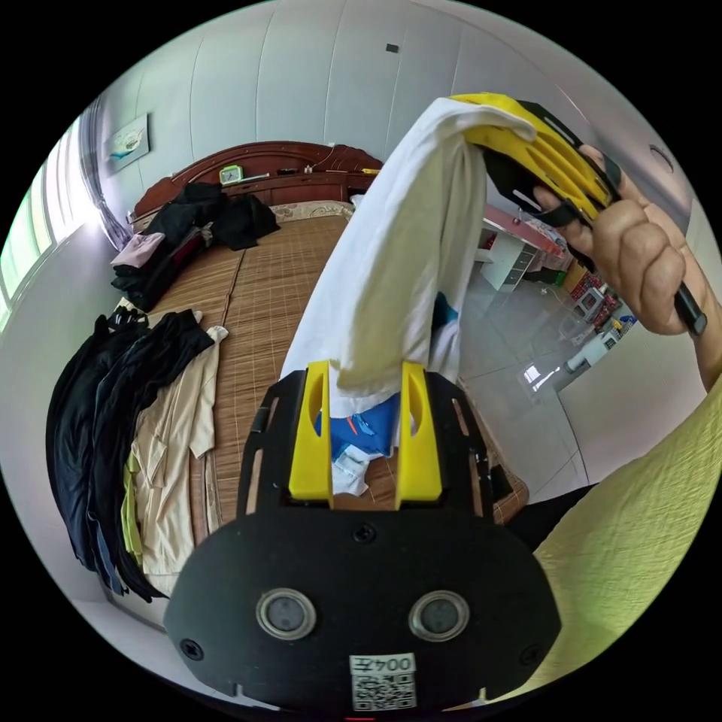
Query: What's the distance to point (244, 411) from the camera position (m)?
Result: 0.577 metres
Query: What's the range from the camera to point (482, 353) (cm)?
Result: 165.3 centimetres
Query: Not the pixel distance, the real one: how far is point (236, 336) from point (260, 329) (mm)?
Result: 101 millimetres
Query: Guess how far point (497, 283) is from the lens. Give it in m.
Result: 2.313 metres
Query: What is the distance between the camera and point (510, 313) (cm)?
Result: 208.0 centimetres
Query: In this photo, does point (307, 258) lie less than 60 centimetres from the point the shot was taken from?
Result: no
